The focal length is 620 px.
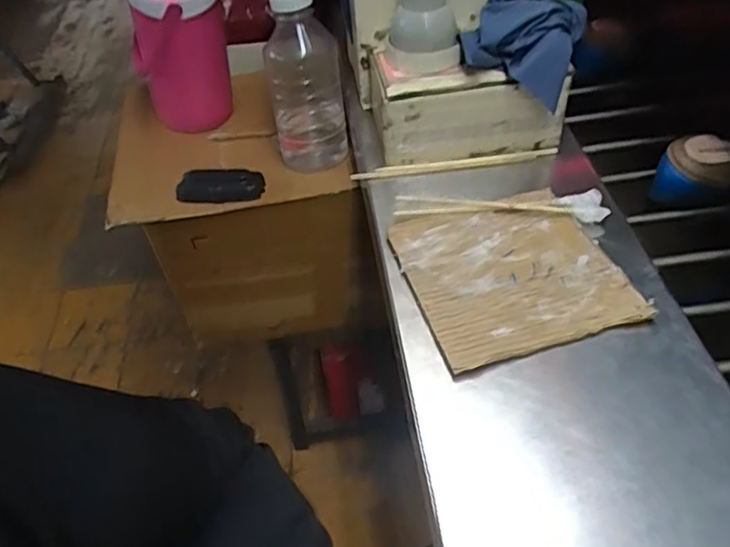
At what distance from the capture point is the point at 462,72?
0.654 meters

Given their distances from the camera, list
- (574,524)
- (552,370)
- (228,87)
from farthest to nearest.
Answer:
(228,87), (552,370), (574,524)

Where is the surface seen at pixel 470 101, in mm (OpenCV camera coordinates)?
(107, -175, 641)

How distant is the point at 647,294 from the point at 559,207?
4.71 inches

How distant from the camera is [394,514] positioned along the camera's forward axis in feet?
3.889

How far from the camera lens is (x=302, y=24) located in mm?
765

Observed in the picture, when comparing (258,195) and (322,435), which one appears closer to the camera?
(258,195)

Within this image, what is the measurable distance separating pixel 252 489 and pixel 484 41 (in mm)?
504

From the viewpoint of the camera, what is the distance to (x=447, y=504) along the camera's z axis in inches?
16.55

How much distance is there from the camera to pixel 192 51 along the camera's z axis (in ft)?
2.847

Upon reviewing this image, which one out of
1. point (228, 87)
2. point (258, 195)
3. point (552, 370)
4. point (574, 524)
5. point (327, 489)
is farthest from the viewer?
point (327, 489)

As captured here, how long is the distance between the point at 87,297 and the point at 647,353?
1.688 metres

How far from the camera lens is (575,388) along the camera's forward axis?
0.476 meters

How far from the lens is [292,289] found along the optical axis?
36.04 inches

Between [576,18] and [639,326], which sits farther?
[576,18]

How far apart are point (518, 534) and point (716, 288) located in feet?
1.191

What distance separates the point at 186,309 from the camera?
0.967 meters

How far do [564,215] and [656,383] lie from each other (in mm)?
191

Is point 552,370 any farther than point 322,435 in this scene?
No

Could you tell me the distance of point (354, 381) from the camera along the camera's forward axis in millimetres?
1212

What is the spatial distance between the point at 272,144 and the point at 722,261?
22.76 inches

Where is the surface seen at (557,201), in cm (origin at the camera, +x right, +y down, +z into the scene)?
(18.8, -7.0, 61.6)

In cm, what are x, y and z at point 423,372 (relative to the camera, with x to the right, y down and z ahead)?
(4.7, 8.0, 49.8)
